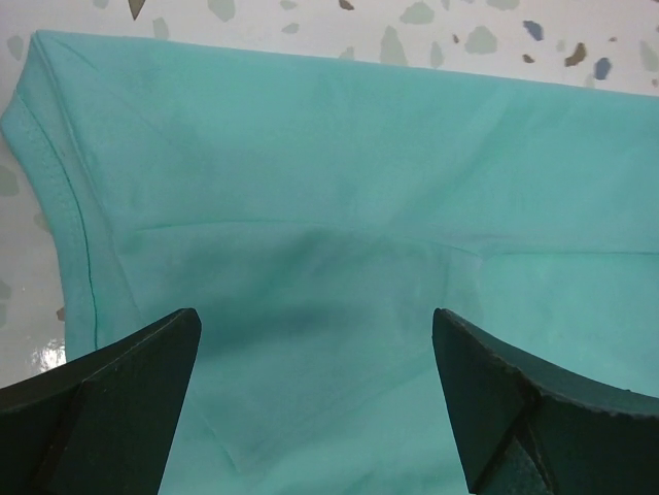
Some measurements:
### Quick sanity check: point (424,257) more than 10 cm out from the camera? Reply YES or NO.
YES

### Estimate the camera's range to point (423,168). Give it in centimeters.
Looks like 22.7 cm.

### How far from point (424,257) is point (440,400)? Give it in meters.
I'd say 0.088 m.

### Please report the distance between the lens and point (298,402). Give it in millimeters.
About 217 mm from the camera.

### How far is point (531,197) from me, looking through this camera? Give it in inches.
It's roughly 9.8 in from the lens.

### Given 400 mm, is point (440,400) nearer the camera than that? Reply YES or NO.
YES

